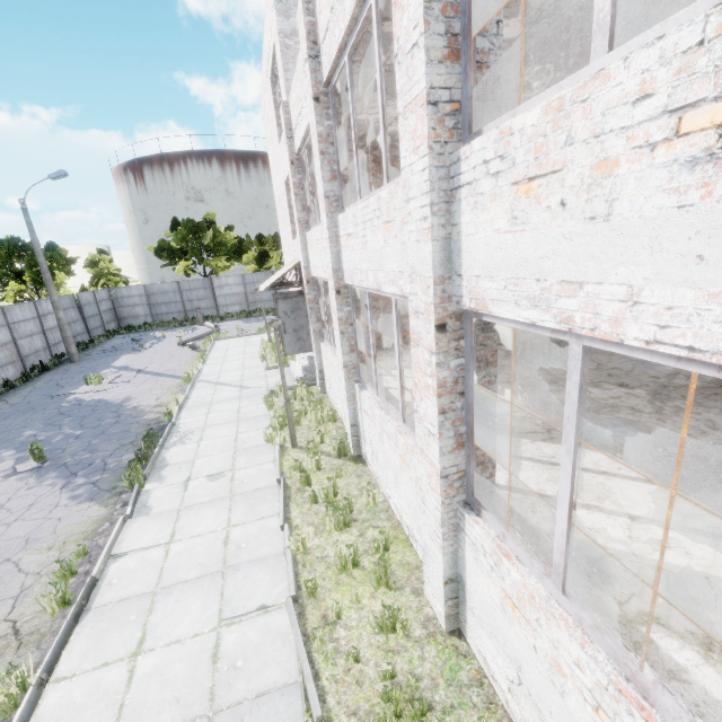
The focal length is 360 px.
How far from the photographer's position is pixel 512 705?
142 inches

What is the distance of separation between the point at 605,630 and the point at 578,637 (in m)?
0.19

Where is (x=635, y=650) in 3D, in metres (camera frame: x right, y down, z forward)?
(2.36, 2.48, 3.10)

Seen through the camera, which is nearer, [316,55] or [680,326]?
[680,326]

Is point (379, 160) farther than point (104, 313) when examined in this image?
No

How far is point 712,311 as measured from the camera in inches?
57.7

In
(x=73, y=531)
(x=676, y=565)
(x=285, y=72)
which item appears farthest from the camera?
(x=285, y=72)

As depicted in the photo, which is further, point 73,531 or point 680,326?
point 73,531

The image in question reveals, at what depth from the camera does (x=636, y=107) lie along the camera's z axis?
1.61 meters

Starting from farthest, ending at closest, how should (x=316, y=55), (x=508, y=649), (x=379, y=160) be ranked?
1. (x=379, y=160)
2. (x=316, y=55)
3. (x=508, y=649)

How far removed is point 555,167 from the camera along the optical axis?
207 cm

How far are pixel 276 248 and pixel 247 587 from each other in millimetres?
39387

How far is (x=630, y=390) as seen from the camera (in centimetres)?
798

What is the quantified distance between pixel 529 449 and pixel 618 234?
513cm

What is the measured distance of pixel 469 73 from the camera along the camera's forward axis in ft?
9.33

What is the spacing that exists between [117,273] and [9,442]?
1058 inches

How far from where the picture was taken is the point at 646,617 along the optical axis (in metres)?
3.35

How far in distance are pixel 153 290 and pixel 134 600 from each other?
33527 millimetres

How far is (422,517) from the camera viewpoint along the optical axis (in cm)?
466

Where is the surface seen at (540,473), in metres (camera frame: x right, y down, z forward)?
(2.75, 1.72, 5.52)

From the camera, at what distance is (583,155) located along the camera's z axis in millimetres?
1889

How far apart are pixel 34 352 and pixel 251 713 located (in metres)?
24.4

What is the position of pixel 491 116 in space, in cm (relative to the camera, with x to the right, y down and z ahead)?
(111, -208, 307)
